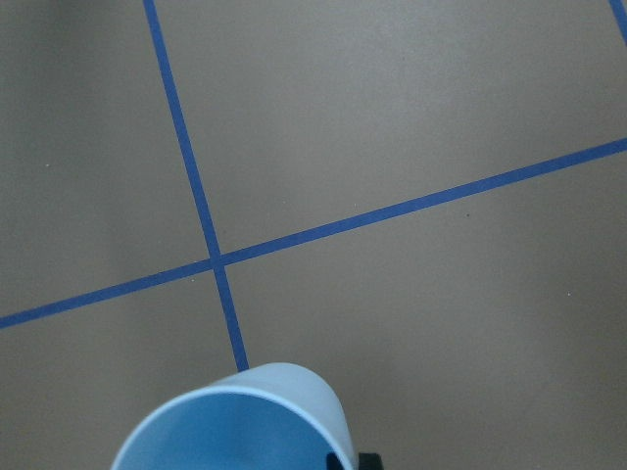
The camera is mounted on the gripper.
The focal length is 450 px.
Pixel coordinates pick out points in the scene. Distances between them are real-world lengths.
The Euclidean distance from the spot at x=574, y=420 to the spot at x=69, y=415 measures 422 millimeters.
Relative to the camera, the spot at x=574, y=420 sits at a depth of 356 millimeters.
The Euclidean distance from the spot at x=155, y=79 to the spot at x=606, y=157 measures 402 millimeters.
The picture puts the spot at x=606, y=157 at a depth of 375 millimeters.
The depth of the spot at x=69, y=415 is 393 millimeters.
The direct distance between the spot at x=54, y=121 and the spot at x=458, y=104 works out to 371 millimeters.
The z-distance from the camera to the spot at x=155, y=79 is 419 millimeters.
